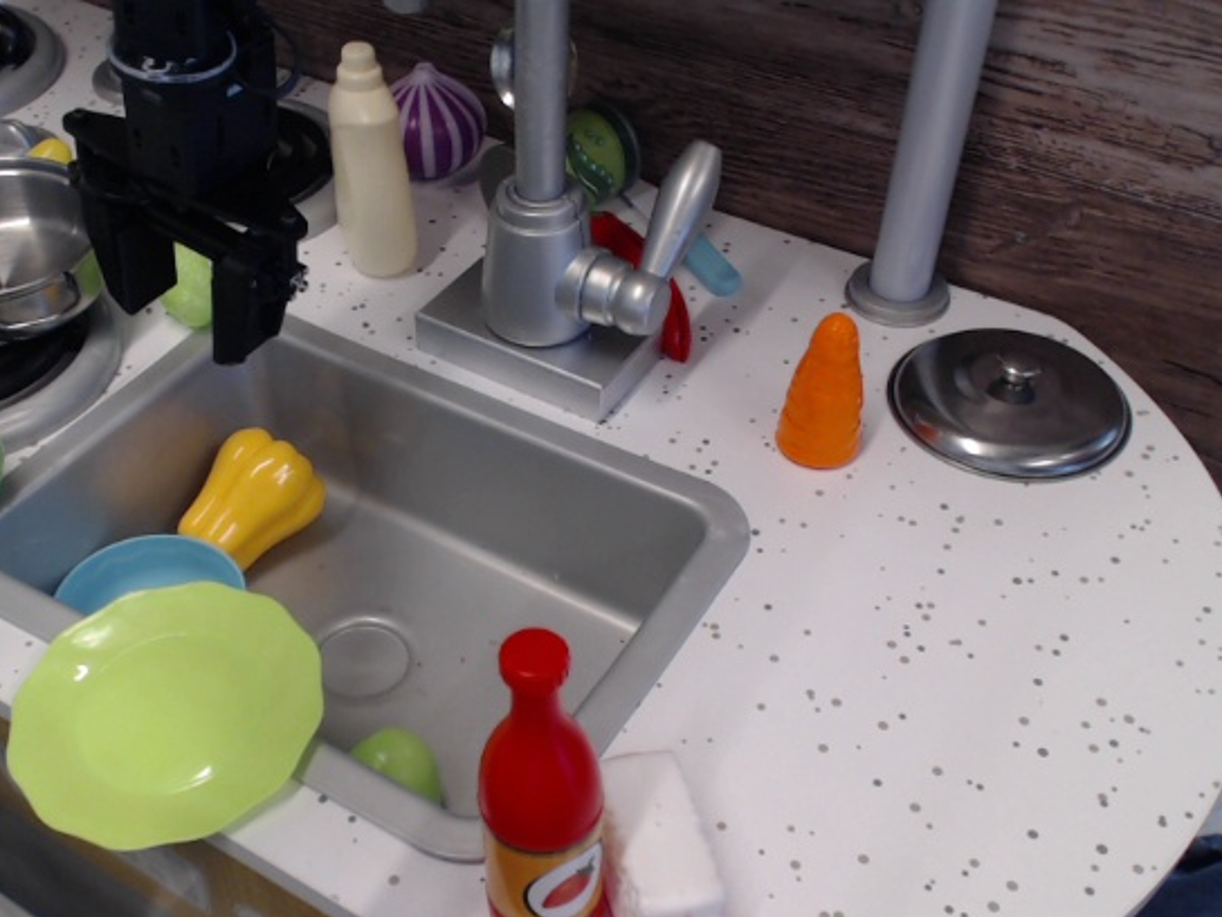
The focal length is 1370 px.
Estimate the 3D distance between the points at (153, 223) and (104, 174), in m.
0.024
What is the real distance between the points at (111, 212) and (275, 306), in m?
0.065
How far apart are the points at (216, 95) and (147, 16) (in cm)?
3.4
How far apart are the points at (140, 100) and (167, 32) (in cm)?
3.0
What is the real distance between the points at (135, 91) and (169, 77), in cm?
2.3
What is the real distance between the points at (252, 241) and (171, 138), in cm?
4.2
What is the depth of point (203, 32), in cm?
42.0
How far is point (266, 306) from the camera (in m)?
0.501
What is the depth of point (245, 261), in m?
0.463
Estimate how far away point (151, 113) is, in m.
0.443
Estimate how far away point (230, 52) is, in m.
0.438
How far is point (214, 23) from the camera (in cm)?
42.7
